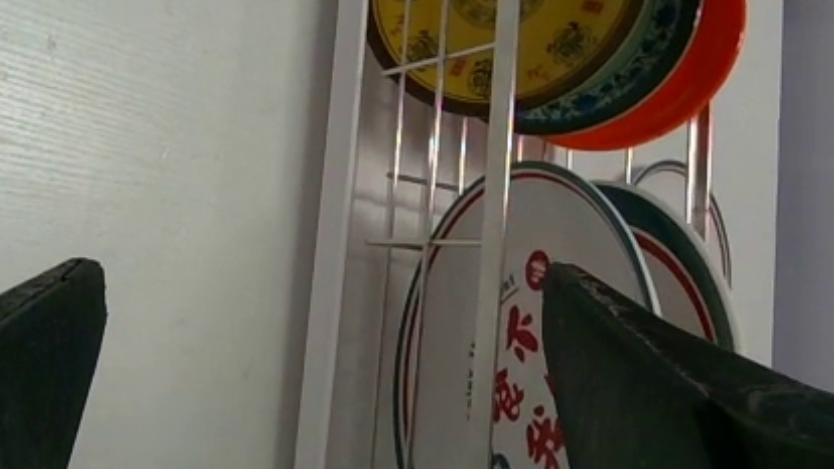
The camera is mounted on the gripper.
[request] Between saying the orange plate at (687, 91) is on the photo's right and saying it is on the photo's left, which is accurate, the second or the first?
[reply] the first
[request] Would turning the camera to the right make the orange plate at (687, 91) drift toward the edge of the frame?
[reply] no
